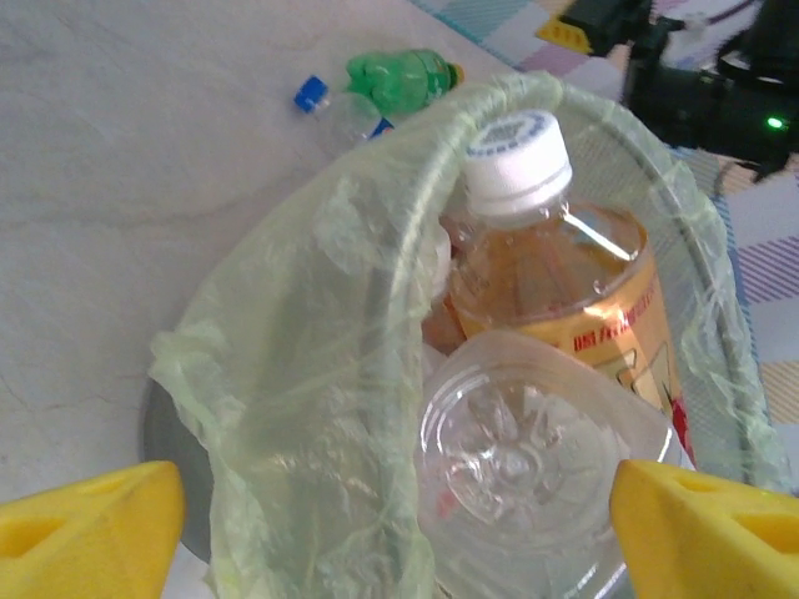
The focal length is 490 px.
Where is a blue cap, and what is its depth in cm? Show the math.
Pixel: (312, 92)
Endpoints: (300, 109), (321, 80)
Apparent size = sqrt((321 - 300)^2 + (109 - 80)^2) = 36 px
True size: about 3.2 cm
Depth = focal length * true size / apparent size = 490 * 3.2 / 36 = 43.6 cm
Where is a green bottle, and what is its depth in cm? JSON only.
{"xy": [406, 80], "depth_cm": 48.1}
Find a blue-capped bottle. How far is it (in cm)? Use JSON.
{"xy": [347, 117], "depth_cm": 49.2}
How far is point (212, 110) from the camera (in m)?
0.398
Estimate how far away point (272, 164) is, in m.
0.426
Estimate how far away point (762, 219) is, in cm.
72.9
